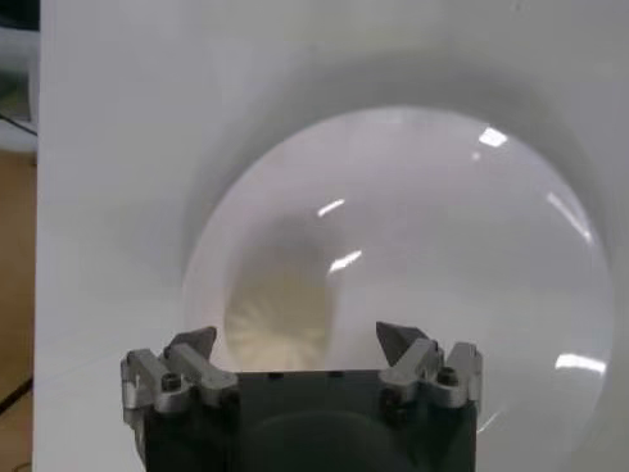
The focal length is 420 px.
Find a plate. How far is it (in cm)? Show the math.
Position in the image: (491, 257)
Edge pixels: (226, 194), (610, 347)
Apparent size = sqrt((610 - 226)^2 + (347 - 194)^2) = 413 px
Physical size ≈ 31.1 cm
Depth = focal length * physical size / apparent size = 420 * 31.1 / 413 = 31.6 cm
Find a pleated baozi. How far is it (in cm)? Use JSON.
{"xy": [277, 321], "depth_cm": 32.1}
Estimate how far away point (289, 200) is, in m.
0.311
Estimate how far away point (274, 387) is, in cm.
16.0
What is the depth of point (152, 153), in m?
0.321
